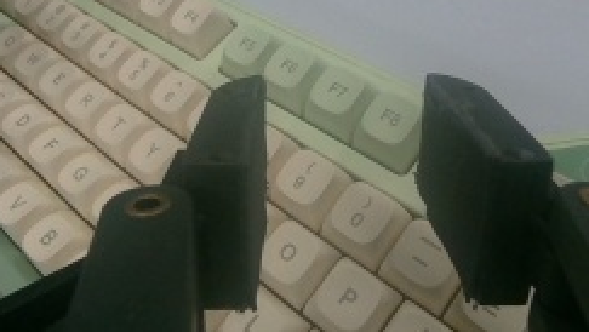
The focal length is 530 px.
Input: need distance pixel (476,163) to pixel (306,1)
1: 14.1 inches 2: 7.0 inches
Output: 2
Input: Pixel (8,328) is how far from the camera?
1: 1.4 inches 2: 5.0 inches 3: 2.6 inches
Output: 3
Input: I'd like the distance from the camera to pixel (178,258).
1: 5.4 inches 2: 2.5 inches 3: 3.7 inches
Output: 2
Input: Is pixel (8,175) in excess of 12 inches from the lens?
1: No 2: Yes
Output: 1
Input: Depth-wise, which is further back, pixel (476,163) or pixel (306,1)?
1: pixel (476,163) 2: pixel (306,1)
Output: 2
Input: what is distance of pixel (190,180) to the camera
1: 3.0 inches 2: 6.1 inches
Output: 1
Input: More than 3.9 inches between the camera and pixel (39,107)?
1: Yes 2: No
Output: 1
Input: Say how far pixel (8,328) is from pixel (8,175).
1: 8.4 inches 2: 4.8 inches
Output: 2
